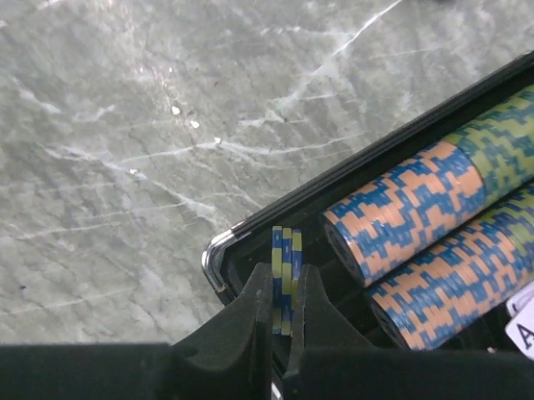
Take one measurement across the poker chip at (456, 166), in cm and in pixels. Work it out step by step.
Physical size ~ 3.6 cm
Edges: (441, 141), (483, 208)
Size in the image = sqrt((483 - 441)**2 + (208 - 141)**2) = 79 px
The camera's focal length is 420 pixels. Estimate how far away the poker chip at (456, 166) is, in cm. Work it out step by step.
Distance from the camera = focal length * physical size / size in the image = 420 * 3.6 / 79 = 19.1 cm
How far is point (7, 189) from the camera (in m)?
0.19
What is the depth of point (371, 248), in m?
0.17
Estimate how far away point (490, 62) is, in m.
0.23
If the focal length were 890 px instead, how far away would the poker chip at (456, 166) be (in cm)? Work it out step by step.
Distance from the camera = focal length * physical size / size in the image = 890 * 3.6 / 79 = 40.6 cm
